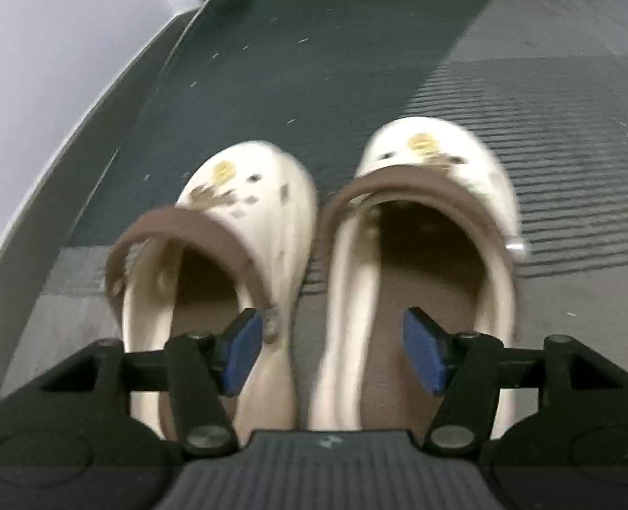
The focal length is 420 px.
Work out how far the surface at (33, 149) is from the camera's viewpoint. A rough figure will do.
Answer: 38 cm
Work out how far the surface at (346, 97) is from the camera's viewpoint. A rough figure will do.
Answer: 40 cm
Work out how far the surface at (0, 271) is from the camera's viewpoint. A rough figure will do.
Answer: 32 cm
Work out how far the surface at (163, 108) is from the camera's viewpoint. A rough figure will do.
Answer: 53 cm
